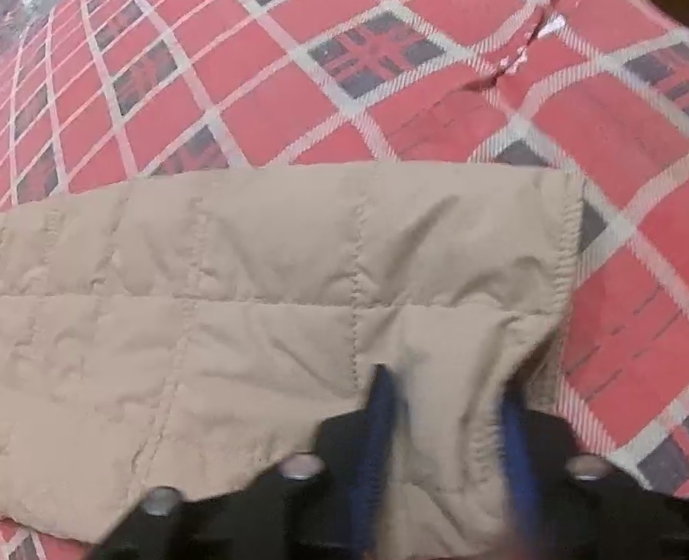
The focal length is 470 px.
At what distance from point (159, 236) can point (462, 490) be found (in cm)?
13.0

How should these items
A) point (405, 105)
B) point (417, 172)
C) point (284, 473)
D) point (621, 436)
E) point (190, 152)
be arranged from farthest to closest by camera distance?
point (190, 152), point (405, 105), point (417, 172), point (621, 436), point (284, 473)

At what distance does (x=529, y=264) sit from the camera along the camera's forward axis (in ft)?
0.364

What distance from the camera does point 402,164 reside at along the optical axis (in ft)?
0.435

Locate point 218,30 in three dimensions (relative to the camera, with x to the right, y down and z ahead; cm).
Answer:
(-7.3, -12.8, 21.7)

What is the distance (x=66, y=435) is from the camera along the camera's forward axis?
0.147m

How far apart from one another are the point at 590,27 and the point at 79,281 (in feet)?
0.752

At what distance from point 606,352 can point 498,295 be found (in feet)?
0.116

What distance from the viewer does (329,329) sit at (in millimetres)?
129

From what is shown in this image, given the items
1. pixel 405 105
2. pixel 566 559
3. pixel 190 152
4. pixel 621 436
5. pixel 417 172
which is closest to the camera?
pixel 566 559

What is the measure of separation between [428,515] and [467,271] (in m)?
0.063

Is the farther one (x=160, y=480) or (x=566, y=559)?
(x=160, y=480)

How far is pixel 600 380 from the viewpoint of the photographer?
11.0 centimetres

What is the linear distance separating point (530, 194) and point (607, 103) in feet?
0.186

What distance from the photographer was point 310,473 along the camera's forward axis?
0.264ft

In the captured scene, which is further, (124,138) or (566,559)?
(124,138)

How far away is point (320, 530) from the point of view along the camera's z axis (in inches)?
2.71

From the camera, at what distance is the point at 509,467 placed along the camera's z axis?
8.6cm

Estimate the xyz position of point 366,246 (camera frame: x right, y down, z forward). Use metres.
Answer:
(0.006, -0.009, 0.127)

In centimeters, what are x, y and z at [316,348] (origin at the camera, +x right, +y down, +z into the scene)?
(-0.8, 1.9, 12.9)

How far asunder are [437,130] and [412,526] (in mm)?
122

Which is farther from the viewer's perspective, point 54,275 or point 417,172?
point 54,275

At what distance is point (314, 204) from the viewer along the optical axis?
0.136 m
